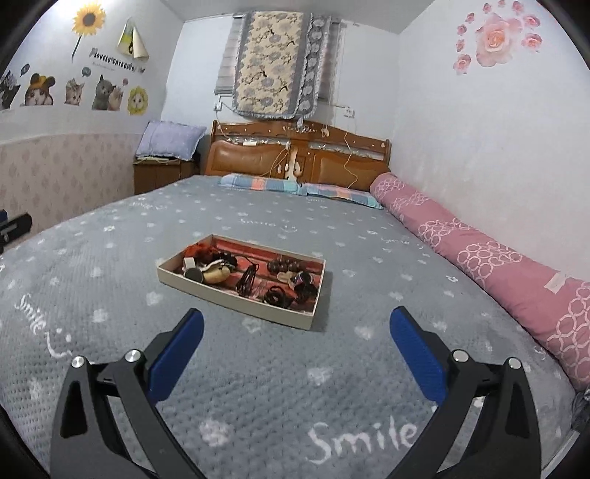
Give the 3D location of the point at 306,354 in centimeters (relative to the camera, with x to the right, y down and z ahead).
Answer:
(1.7, 17.1, 31.5)

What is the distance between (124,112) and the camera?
1365 millimetres

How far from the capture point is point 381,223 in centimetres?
122.5

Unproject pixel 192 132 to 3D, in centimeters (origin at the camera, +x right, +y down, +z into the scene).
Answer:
(-99.5, -106.0, 184.5)

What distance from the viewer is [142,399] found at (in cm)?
4.4

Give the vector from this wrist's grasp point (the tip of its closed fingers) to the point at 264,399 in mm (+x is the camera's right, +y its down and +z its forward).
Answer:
(-39, 154, 96)

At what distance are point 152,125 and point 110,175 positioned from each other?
717 mm

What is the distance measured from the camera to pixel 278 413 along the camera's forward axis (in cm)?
20.7

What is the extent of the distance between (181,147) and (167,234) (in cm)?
152.2

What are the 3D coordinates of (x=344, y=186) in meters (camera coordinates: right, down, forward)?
(0.450, -0.500, 1.993)

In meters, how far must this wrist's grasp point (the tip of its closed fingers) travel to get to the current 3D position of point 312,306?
0.321

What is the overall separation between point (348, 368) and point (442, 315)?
29.1cm

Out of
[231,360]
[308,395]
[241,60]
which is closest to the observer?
[308,395]

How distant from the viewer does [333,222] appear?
1.085m

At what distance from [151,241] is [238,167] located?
5.123 ft

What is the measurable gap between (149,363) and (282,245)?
65.0cm

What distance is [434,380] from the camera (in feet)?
0.208

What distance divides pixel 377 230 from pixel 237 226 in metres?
0.660

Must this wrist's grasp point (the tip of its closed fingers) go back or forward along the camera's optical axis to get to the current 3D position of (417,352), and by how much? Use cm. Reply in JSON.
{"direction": "back", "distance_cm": 4.7}

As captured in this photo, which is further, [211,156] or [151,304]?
[211,156]

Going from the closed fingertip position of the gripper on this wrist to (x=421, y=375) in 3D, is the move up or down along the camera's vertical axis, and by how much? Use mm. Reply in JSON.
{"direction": "down", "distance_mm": 21}

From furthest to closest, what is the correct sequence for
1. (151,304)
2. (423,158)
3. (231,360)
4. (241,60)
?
1. (241,60)
2. (423,158)
3. (151,304)
4. (231,360)

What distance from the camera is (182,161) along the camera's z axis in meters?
1.773

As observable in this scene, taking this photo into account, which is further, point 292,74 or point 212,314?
point 292,74

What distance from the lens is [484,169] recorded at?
2.583ft

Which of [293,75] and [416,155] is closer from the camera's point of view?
[416,155]

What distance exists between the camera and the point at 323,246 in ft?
2.481
